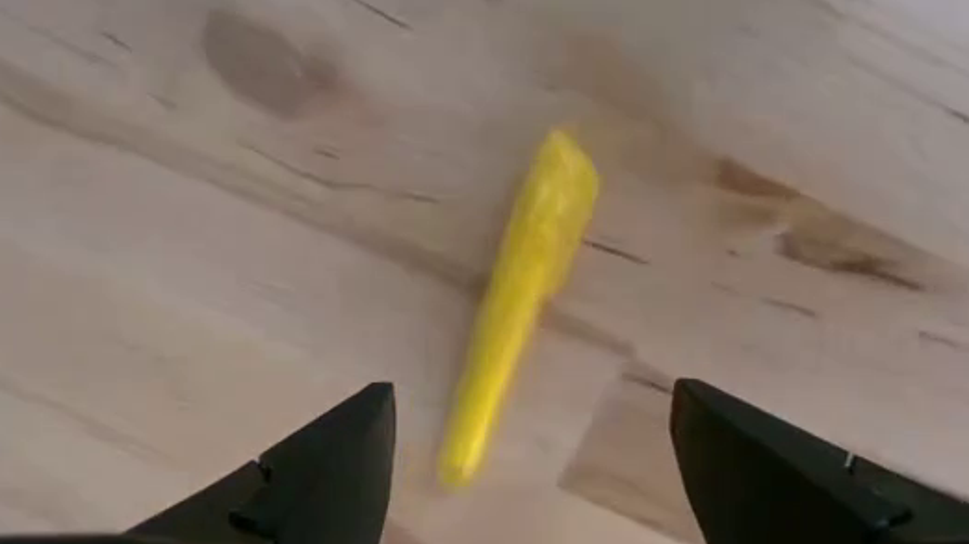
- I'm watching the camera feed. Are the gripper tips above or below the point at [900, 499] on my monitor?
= above
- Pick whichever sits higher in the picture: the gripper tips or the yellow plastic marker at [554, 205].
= the yellow plastic marker at [554, 205]
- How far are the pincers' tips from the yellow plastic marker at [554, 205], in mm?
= 44
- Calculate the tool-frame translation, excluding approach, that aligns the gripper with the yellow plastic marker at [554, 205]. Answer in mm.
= right by 4; up by 30
